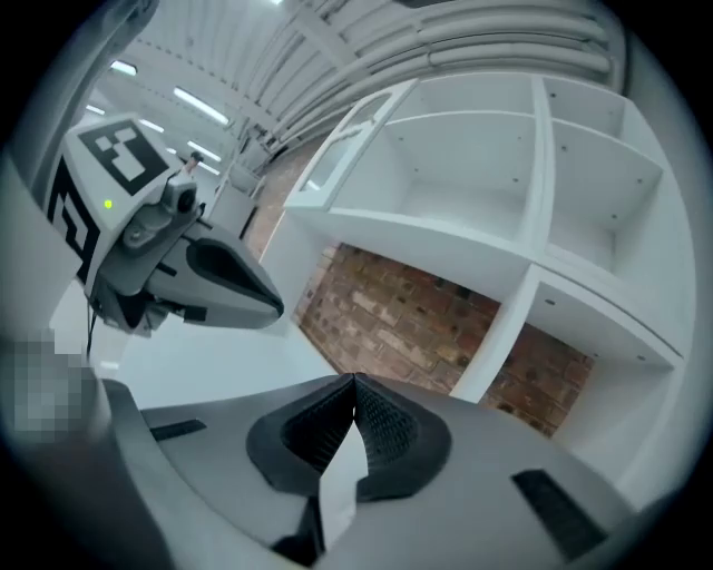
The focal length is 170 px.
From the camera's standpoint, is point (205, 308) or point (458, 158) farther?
point (458, 158)

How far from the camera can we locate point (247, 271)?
0.439 ft

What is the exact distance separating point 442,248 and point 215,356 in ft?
2.107

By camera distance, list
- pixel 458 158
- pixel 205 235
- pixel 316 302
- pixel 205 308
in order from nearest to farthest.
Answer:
pixel 205 308 → pixel 205 235 → pixel 458 158 → pixel 316 302

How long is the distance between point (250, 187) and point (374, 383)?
13.394 feet

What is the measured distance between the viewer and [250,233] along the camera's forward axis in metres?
1.995

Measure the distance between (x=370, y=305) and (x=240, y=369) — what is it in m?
0.489

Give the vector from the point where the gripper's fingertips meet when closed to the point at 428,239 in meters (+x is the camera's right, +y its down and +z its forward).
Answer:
(0.124, -0.132, 0.146)

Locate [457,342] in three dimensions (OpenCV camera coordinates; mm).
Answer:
(289, 152, 426)

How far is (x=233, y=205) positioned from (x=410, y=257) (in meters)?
2.599

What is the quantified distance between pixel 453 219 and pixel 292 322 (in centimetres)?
77.6

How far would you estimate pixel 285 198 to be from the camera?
1.525 m

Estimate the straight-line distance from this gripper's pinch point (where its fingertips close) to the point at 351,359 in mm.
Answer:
559

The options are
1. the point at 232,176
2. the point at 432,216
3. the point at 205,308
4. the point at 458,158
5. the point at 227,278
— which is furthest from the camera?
the point at 232,176

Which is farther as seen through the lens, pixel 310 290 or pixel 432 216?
pixel 310 290

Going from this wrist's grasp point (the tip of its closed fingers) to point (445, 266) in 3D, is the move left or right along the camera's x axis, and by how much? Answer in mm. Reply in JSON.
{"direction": "right", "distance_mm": 196}

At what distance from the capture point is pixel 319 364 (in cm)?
59.1

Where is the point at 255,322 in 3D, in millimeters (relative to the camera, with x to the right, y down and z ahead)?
(-77, 26, 118)

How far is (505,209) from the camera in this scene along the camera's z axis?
1.151 feet

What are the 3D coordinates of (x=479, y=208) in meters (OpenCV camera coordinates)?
(0.361, -0.234, 0.399)

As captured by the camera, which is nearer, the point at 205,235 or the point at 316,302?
the point at 205,235

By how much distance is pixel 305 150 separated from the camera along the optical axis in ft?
5.702

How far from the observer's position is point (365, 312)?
637mm

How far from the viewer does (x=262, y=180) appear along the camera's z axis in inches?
96.88

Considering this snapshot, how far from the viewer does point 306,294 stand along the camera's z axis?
34.86 inches

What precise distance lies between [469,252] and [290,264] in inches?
25.73

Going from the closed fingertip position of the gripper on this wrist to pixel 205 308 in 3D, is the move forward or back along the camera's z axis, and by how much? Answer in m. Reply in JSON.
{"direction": "back", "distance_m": 0.020}
